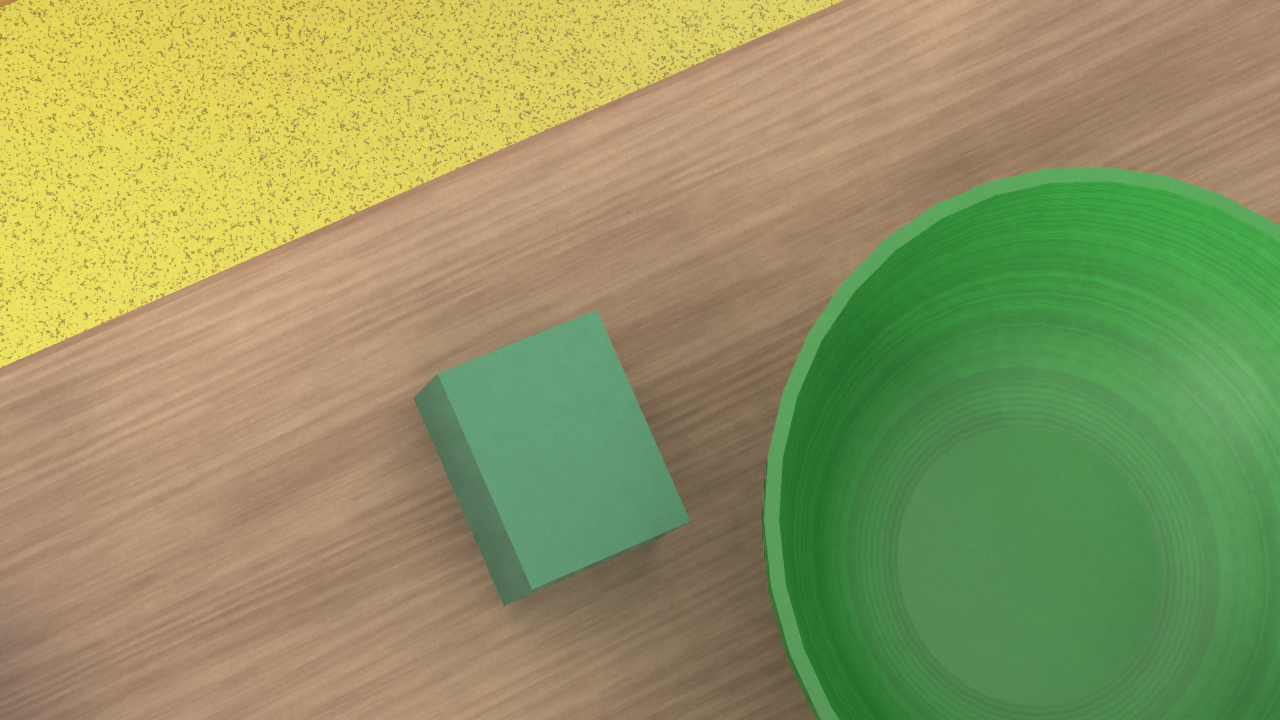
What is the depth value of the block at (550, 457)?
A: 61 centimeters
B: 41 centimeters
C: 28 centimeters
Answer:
A
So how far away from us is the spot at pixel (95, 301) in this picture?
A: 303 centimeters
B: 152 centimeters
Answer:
B
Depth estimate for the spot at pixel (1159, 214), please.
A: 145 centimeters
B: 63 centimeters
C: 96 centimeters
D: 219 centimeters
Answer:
B
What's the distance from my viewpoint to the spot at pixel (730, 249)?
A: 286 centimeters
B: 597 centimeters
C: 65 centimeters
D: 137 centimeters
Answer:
C
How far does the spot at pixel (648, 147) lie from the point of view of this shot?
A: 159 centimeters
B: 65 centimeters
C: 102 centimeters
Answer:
B
